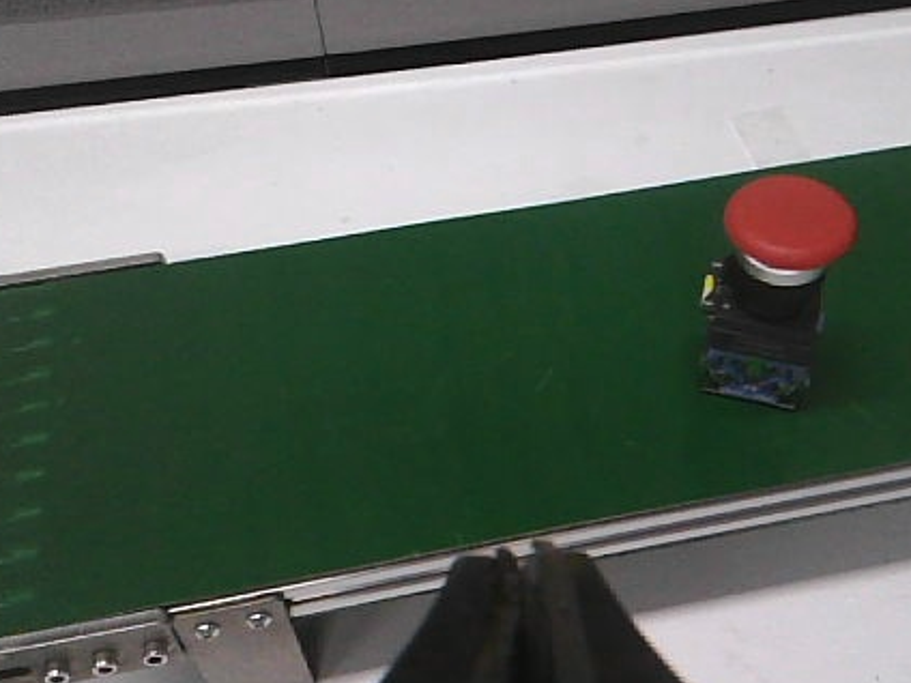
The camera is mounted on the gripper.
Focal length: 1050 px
(1) width of the red button located at x=791, y=224?
Solution: 3.8 cm.
